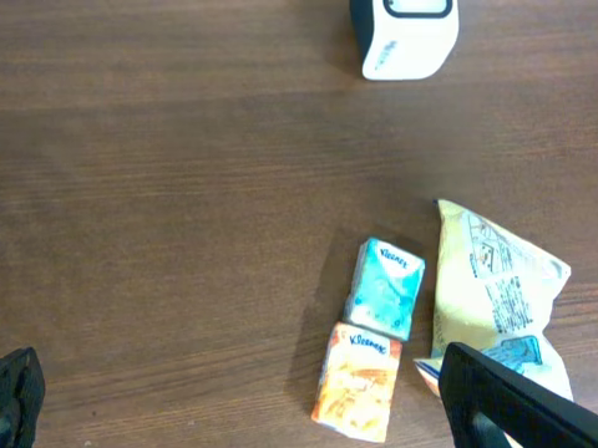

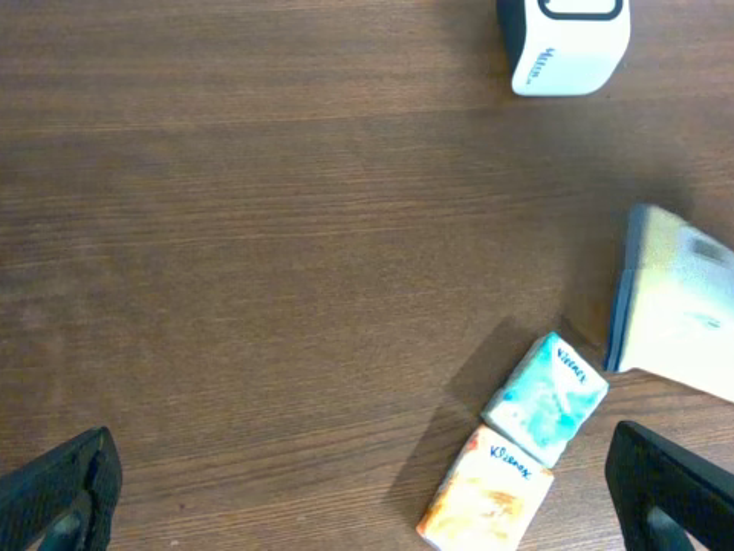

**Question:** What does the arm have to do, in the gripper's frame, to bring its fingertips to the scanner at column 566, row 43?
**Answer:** 15.9 cm right, 6.6 cm up and 36.7 cm forward from the fingertips.

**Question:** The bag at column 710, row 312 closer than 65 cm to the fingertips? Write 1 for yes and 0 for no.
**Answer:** 1

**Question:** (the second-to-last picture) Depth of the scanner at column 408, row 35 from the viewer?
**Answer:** The camera is 39.4 cm from the scanner at column 408, row 35.

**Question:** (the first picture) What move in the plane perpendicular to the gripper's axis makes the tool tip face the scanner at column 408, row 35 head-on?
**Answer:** You'd go 16.0 cm right and 6.6 cm up.

